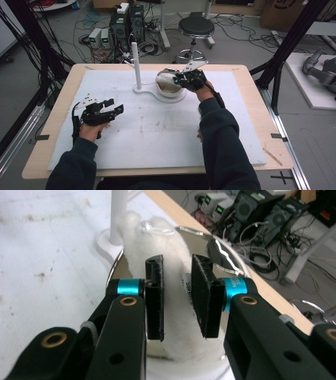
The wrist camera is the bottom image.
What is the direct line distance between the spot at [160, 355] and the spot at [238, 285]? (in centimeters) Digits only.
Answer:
13.5
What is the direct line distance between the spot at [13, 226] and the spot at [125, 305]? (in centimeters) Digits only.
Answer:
31.0
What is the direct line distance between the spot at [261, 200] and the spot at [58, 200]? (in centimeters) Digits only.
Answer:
130.6
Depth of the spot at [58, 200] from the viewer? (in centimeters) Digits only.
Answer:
33.2
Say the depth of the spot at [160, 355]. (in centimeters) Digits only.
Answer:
19.6
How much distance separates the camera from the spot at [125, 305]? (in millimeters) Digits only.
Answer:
71
